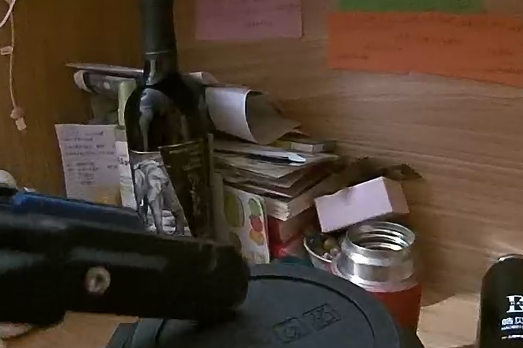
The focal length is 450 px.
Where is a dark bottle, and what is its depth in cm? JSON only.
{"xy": [168, 142], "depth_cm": 36.3}
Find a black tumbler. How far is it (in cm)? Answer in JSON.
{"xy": [510, 338], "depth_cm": 26.0}
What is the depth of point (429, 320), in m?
0.395
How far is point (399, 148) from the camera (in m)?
0.444
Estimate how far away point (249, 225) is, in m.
0.432
